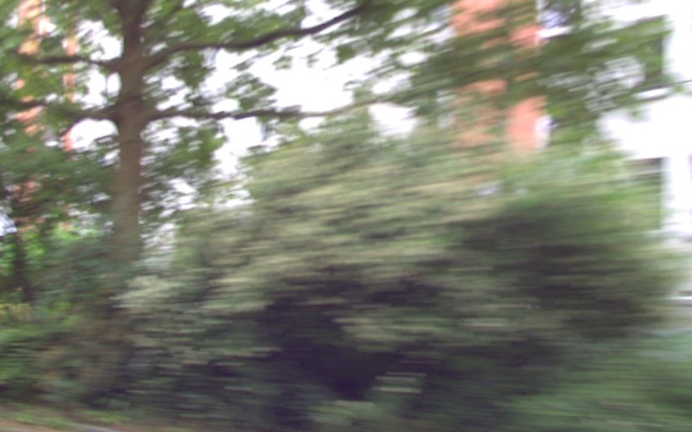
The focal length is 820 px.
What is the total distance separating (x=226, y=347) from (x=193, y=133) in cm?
783

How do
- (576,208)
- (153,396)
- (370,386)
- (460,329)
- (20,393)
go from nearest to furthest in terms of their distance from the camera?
(576,208) → (460,329) → (370,386) → (153,396) → (20,393)

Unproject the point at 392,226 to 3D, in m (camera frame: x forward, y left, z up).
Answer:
(5.54, -0.31, -0.07)

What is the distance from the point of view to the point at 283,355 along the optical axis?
661 cm

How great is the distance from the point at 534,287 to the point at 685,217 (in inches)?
40.8

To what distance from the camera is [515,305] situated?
5.39m

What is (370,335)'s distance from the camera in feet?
19.7

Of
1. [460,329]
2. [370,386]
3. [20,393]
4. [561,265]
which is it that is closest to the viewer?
[460,329]

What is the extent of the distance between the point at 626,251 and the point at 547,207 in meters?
0.56

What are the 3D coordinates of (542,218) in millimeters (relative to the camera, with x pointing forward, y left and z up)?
(5498, -1299, -22)

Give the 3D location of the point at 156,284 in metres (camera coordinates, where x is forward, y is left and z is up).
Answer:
(7.16, 1.67, -0.58)

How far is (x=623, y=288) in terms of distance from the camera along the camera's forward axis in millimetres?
5840

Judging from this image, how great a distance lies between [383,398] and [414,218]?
205 cm

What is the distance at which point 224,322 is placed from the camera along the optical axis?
687 centimetres

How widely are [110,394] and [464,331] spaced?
4464mm

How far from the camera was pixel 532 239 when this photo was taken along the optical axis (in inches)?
232

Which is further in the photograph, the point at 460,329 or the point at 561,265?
the point at 561,265

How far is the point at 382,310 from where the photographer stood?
572 cm

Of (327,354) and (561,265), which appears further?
(327,354)

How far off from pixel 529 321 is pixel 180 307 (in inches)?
128

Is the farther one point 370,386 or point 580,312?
point 370,386

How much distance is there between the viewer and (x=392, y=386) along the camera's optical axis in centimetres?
619

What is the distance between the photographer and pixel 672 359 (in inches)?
213
